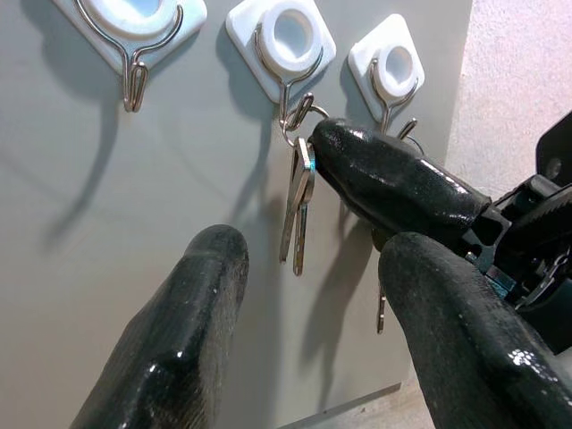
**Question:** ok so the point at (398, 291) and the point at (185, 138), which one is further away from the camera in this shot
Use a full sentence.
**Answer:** Between the point at (398, 291) and the point at (185, 138), the greater distance from the camera belongs to the point at (185, 138).

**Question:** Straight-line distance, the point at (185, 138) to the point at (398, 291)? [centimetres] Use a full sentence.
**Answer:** Between the point at (185, 138) and the point at (398, 291), the distance is 9.8 centimetres.

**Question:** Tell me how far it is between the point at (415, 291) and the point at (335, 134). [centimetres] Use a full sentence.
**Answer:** In the real scene, the point at (415, 291) and the point at (335, 134) are separated by 7.3 centimetres, point to point.

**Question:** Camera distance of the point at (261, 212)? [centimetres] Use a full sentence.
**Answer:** The distance between the lens and the point at (261, 212) is 16.7 centimetres.

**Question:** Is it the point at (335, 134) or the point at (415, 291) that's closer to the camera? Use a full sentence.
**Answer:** Measured from the camera, the closer of the point at (335, 134) and the point at (415, 291) is the point at (415, 291).

